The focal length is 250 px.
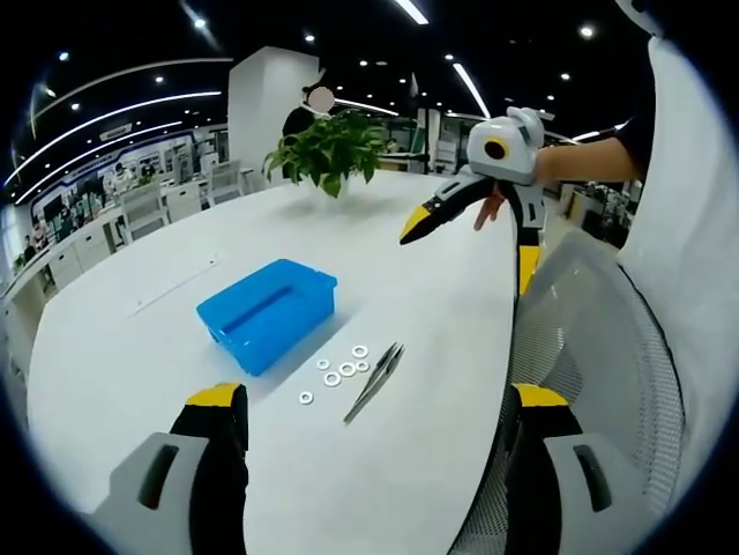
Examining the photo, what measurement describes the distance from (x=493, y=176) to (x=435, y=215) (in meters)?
0.084

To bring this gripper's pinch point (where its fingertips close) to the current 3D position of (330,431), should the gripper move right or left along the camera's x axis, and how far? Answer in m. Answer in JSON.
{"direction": "left", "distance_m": 0.045}

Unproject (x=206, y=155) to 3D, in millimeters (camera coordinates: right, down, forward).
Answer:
(-2463, -1785, 2592)

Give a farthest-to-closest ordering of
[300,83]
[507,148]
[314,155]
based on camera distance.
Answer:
[300,83], [314,155], [507,148]

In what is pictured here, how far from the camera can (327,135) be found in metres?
0.642

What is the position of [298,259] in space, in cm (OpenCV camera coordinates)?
(-15.7, -3.8, 48.4)

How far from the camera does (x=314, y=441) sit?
0.182 meters

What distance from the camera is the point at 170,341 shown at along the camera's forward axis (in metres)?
0.258

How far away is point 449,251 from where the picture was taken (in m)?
0.539

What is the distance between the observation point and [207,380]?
220 mm

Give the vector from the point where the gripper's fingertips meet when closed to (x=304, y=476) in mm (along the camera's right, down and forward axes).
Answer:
(-64, 110, 34)

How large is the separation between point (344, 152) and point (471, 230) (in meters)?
0.439

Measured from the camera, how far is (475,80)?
3.159 metres

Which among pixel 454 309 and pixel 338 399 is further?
pixel 454 309

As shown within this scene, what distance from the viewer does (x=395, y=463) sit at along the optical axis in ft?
0.547

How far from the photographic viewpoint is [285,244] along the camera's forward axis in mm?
545

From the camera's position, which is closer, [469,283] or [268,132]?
[469,283]

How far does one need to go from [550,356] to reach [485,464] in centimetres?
17.0

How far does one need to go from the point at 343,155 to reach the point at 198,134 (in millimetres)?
5653

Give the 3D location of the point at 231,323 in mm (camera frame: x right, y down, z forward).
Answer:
(-206, 65, 303)

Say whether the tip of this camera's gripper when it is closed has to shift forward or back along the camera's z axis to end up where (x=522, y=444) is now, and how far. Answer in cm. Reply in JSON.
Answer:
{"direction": "back", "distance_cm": 5.8}

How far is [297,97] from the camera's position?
106.04 inches

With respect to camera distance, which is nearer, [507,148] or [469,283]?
[507,148]

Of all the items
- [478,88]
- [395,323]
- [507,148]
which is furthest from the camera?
[478,88]

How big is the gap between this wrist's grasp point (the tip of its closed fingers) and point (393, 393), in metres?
0.135

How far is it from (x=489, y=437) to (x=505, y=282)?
32.4cm

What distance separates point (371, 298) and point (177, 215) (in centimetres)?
261.3
